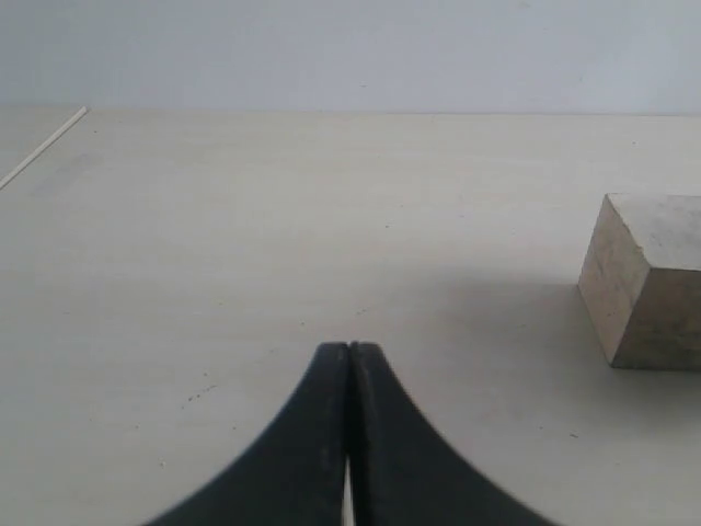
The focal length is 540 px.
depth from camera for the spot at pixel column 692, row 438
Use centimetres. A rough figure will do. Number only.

28

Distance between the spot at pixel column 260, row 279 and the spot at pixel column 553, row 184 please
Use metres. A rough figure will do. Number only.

0.29

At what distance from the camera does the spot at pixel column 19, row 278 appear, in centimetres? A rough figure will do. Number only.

42

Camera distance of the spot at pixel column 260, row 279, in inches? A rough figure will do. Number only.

16

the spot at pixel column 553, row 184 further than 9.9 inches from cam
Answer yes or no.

yes

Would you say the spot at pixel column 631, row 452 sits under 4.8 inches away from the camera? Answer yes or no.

no

